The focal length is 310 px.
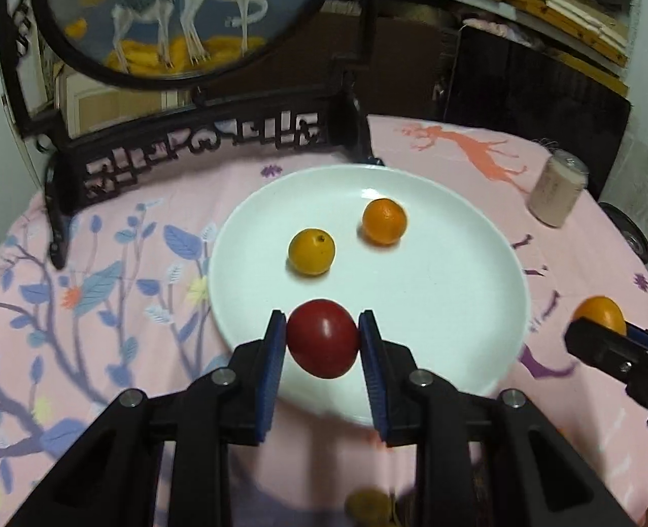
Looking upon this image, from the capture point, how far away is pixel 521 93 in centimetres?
82.7

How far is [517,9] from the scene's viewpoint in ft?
2.191

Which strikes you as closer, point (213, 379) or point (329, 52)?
point (213, 379)

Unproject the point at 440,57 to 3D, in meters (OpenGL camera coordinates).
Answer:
(0.397, 0.683, -0.827)

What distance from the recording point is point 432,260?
273mm

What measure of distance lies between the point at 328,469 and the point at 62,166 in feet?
1.170

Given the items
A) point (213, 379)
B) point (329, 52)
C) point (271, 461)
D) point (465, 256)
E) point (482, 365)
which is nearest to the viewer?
point (213, 379)

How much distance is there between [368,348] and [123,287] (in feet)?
0.739

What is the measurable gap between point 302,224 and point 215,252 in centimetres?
9.2

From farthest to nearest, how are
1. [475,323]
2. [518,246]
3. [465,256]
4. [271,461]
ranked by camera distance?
[518,246], [465,256], [475,323], [271,461]

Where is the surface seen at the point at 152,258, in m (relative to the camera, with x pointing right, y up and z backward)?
(-0.151, 0.002, -0.246)

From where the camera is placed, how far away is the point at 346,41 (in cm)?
81.3

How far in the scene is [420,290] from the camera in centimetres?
25.1

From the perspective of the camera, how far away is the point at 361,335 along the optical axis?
0.115 meters

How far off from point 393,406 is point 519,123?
123.8cm

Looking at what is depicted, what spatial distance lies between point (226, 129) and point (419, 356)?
29.5 centimetres

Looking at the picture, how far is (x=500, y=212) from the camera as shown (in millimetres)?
339

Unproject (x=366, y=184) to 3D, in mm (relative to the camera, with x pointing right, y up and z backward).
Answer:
(44, 82, -316)

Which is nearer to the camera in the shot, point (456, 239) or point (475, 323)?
point (475, 323)

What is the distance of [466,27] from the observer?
685mm

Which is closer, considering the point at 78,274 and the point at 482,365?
the point at 482,365

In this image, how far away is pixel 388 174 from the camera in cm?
31.4

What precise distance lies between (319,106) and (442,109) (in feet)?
2.665
